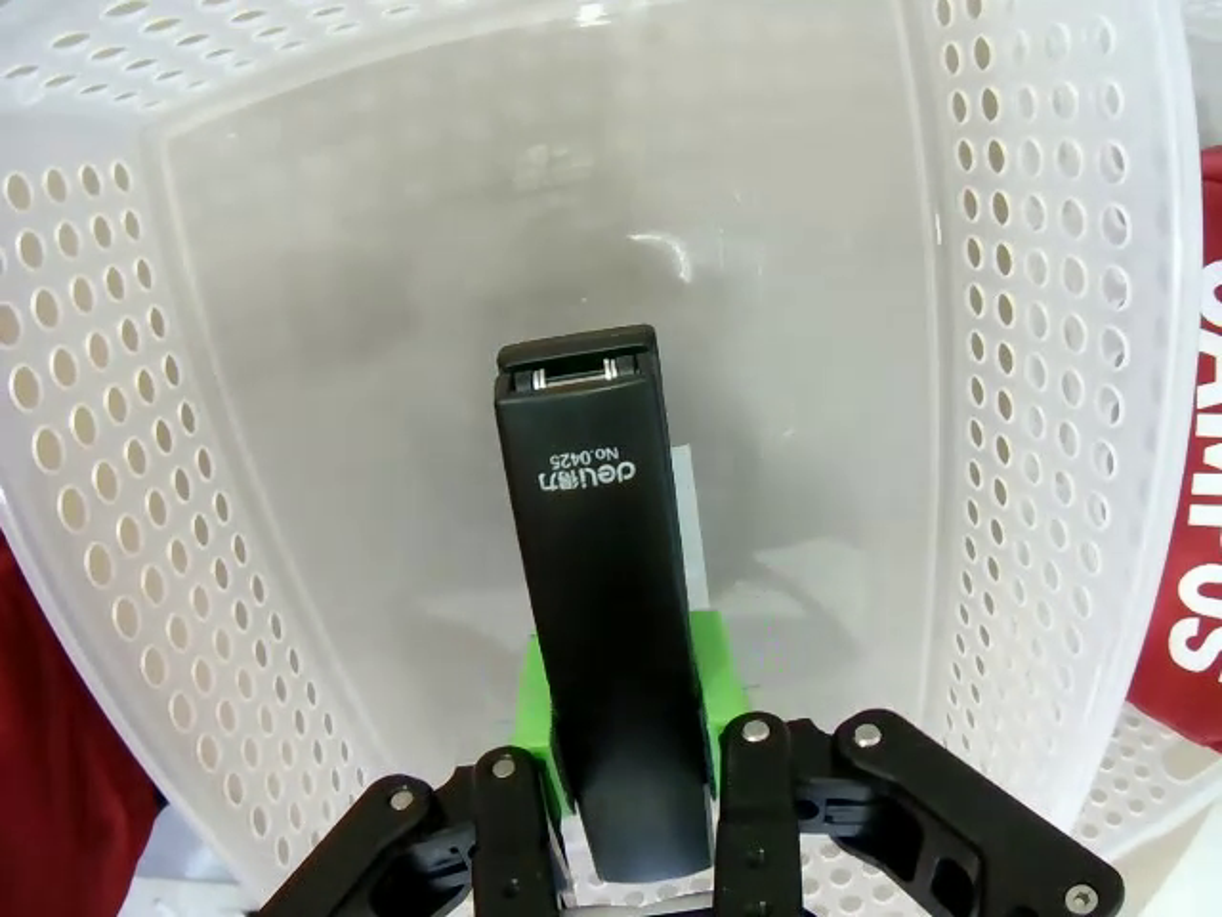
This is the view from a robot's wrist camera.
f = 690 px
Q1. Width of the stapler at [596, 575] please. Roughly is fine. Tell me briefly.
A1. For the stapler at [596, 575], the width is 0.03 m.

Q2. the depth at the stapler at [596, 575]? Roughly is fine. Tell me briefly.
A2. Relative to the camera, the stapler at [596, 575] sits at a depth of 0.11 m.

